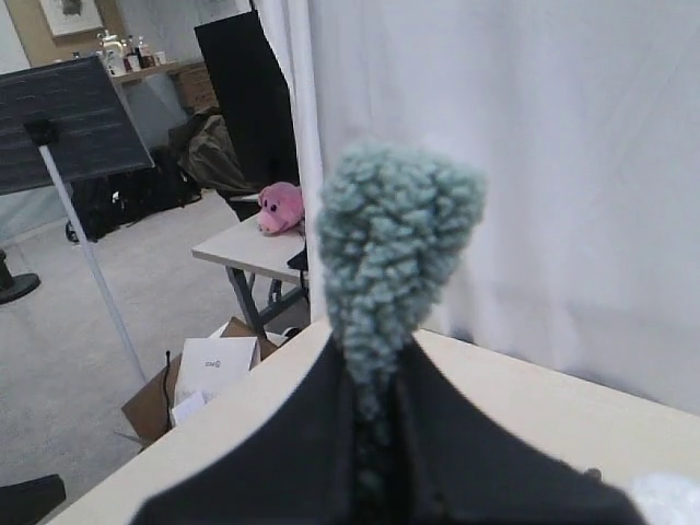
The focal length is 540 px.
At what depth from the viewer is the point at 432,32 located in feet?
2.141

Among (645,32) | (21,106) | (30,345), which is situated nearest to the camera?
(645,32)

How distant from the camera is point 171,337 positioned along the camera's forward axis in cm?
231.2

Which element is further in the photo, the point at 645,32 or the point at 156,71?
the point at 156,71

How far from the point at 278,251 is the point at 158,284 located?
1.683 m

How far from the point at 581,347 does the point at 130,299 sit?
2.424 meters

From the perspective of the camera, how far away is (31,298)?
2925 millimetres

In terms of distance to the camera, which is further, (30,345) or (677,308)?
(30,345)

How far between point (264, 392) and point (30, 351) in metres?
2.057

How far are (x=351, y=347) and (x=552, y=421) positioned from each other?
67.7 cm

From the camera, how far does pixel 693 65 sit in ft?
1.663

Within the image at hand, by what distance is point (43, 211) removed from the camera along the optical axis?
12.944 ft

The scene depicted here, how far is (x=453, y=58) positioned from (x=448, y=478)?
65.0 centimetres

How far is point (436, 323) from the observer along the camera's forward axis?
2.870 ft

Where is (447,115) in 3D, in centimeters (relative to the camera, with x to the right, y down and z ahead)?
(12.7, -16.0, 69.0)

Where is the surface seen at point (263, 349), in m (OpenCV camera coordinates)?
(-0.213, 0.273, 1.349)

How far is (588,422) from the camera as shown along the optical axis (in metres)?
0.679

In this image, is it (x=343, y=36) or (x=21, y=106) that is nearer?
(x=343, y=36)

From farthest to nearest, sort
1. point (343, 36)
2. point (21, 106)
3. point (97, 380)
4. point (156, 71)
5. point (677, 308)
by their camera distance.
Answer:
point (156, 71), point (97, 380), point (21, 106), point (343, 36), point (677, 308)

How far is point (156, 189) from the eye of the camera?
12.874ft

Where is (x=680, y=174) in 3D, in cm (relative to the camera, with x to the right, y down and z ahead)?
(33.8, -6.7, 55.4)

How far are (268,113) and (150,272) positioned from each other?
2014 millimetres

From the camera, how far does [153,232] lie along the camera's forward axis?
350.2 centimetres
